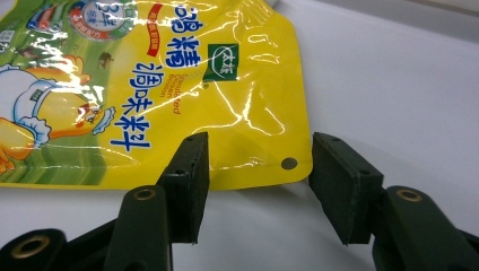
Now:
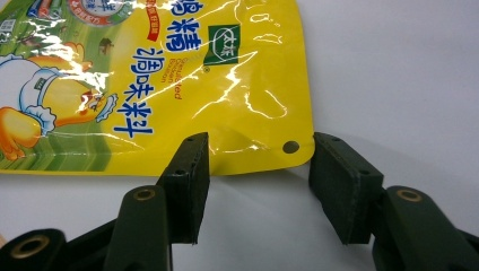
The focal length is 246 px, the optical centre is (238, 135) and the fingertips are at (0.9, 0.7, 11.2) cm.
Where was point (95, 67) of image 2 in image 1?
[94, 80]
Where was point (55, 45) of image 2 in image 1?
[55, 57]
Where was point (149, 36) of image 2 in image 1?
[149, 52]
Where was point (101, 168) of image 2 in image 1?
[95, 182]
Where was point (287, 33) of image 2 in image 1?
[284, 53]
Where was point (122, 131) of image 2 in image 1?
[119, 145]
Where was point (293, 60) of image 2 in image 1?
[290, 79]
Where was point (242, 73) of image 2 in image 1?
[241, 91]
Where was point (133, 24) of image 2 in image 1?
[134, 39]
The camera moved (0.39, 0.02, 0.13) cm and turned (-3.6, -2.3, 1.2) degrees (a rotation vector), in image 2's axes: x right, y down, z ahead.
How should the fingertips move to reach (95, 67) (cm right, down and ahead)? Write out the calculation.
Match in image 1: (94, 80)
Lens distortion: small
Corrected for the turn = (94, 80) rotated by (3.6, 2.3, -1.2) degrees = (104, 68)
Shift in x = 104 - 95 = 9 px, too small to triangulate
Estimated depth: about 14.1 cm
Right of the camera = (x - centre x) * depth / focal length = (95 - 238) * 14.1 / 246 = -8.2 cm
Down from the camera = (y - centre y) * depth / focal length = (67 - 135) * 14.1 / 246 = -3.9 cm
Offset = (right, down, depth) - fingertips = (-8.2, -3.9, 14.1) - (0.9, 0.7, 11.2) = (-9.1, -4.6, 2.9) cm
Between the fingers? no
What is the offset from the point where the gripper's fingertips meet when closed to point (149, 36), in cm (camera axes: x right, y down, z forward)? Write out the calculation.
Match in image 1: (149, 52)
Lens distortion: small
Corrected for the turn = (149, 52) rotated by (3.6, 2.3, -1.2) degrees = (156, 38)
Shift in x = 156 - 149 = 7 px, too small to triangulate
Estimated depth: about 15.1 cm
Right of the camera = (x - centre x) * depth / focal length = (149 - 238) * 15.1 / 246 = -5.5 cm
Down from the camera = (y - centre y) * depth / focal length = (36 - 135) * 15.1 / 246 = -6.1 cm
Offset = (right, down, depth) - fingertips = (-5.5, -6.1, 15.1) - (0.9, 0.7, 11.2) = (-6.4, -6.8, 3.9) cm
Between the fingers? no
